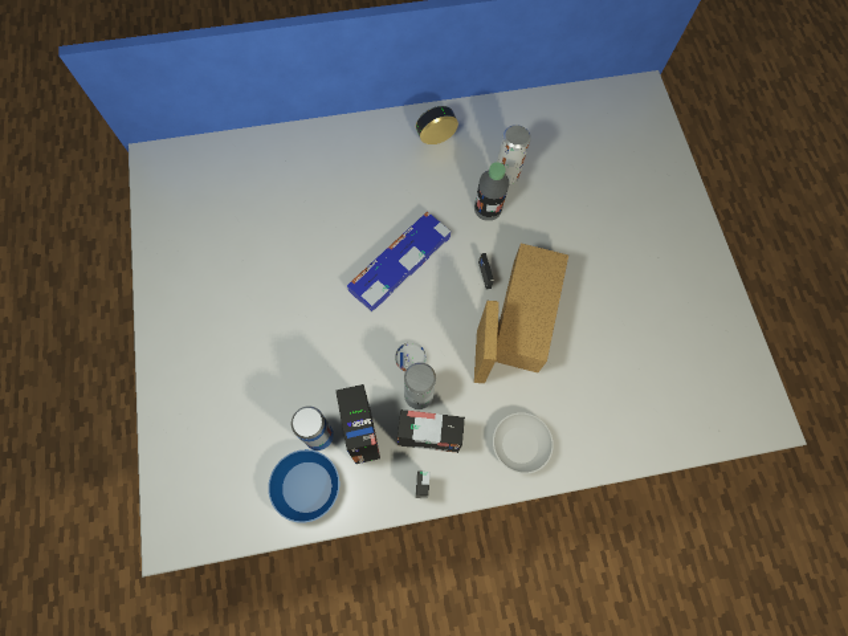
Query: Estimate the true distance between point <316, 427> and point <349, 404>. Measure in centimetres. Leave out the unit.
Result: 7.4
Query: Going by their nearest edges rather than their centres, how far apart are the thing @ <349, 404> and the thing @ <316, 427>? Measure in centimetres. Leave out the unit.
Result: 2.8
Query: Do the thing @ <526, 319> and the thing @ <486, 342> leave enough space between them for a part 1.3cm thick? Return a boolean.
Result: false
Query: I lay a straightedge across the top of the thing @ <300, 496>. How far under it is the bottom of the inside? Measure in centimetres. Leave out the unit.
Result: 3.4
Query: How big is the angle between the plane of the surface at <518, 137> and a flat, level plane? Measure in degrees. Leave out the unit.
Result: 1
